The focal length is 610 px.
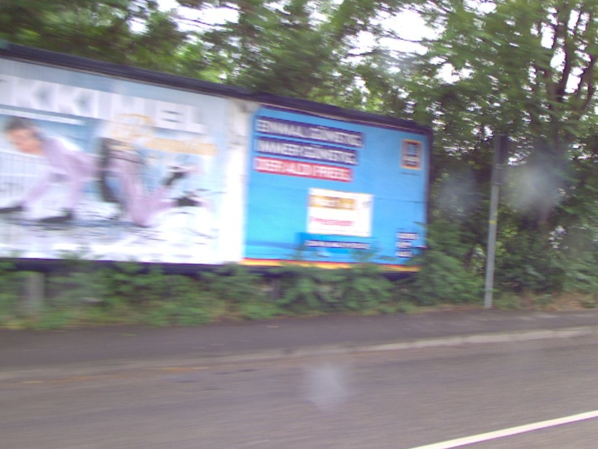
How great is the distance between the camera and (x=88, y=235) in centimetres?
871

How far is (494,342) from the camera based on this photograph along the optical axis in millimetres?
9305

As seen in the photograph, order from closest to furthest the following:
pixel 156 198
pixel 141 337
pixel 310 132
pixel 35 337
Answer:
pixel 35 337
pixel 141 337
pixel 156 198
pixel 310 132

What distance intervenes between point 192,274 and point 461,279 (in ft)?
16.8

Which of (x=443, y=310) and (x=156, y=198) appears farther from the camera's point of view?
(x=443, y=310)

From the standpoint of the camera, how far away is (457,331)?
9228 millimetres

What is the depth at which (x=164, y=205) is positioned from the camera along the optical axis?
918cm

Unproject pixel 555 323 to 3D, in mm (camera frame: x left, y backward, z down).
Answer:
(-4539, -10371, 1684)

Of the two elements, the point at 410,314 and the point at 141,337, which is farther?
the point at 410,314

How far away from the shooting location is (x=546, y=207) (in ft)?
41.0

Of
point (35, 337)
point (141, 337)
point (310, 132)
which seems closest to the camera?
point (35, 337)

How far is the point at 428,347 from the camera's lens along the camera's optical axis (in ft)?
28.4

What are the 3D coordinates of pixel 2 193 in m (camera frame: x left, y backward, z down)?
(3.86, -8.21, -0.38)

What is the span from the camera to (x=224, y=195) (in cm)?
957

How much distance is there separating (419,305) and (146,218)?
16.6ft

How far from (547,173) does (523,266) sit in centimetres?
189

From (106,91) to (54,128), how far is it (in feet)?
2.86

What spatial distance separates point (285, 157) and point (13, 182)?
399 cm

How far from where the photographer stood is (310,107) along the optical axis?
400 inches

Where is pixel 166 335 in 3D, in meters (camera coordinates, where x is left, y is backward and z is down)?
(1.79, -8.32, 1.46)

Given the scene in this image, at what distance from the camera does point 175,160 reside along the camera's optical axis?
9.22m

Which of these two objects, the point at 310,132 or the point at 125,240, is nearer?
the point at 125,240

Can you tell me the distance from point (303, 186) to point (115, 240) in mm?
3124
